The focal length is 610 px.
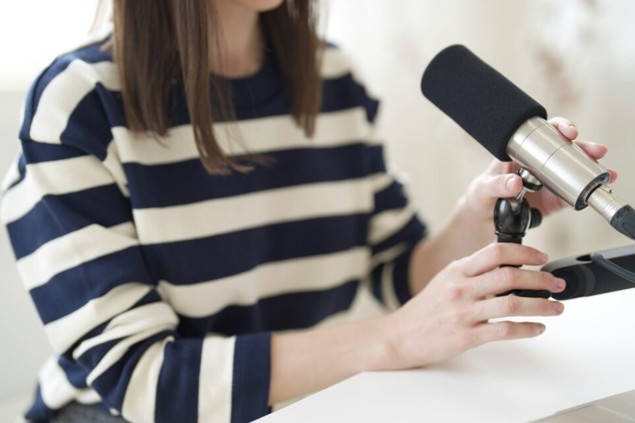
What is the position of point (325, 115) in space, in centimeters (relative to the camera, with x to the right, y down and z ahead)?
(1, -14, 90)

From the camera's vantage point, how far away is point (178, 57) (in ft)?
2.37

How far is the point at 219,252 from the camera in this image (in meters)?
0.75

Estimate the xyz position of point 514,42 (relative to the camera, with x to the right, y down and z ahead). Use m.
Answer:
(0.51, -0.44, 1.60)

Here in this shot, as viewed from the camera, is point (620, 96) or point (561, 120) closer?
point (561, 120)

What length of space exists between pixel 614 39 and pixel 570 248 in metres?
0.54

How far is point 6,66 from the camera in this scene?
1000 mm

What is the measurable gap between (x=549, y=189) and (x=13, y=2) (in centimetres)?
95

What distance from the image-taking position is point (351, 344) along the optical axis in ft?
1.96

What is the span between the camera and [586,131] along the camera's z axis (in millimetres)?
1583

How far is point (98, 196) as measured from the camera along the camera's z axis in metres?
0.67

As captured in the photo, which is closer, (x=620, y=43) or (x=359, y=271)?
(x=359, y=271)

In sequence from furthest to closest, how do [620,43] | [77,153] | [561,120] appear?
[620,43] > [77,153] > [561,120]

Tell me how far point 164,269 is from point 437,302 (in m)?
0.33

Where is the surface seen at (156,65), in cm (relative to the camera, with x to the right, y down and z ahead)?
(-19, -17, 70)

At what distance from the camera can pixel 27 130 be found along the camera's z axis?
25.9 inches

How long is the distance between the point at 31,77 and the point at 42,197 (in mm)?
444

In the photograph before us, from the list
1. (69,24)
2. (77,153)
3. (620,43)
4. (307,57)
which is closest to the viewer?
(77,153)

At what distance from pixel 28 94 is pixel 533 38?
4.14 feet

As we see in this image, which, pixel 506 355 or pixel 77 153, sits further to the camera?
pixel 77 153

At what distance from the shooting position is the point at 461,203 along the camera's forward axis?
2.44 ft

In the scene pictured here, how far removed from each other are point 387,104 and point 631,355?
3.55 feet

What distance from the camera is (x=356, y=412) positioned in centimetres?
47
